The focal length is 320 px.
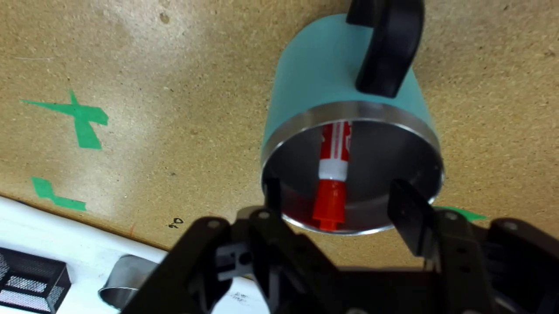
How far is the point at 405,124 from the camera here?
12.9 centimetres

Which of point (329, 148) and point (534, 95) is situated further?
point (534, 95)

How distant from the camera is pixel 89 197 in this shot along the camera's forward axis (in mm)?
392

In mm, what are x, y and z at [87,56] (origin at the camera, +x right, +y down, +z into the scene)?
(-149, -80, 250)

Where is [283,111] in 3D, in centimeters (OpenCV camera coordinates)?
(0.2, -2.2, 15.0)

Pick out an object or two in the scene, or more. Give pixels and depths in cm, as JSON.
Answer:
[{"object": "marker", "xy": [330, 196], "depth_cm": 16.8}]

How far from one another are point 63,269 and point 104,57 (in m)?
0.45

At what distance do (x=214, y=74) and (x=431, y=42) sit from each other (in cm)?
15.6

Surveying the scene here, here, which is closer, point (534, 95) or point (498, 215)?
point (534, 95)

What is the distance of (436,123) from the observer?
261 millimetres

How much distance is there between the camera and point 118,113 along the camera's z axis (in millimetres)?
288

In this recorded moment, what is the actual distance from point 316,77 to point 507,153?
0.720ft

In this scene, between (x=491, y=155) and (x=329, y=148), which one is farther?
(x=491, y=155)

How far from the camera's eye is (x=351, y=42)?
6.46 inches

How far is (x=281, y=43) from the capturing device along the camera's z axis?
0.738 ft

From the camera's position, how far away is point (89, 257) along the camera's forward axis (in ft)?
1.66

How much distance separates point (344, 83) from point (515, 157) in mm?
224

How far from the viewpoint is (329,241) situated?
0.41 meters
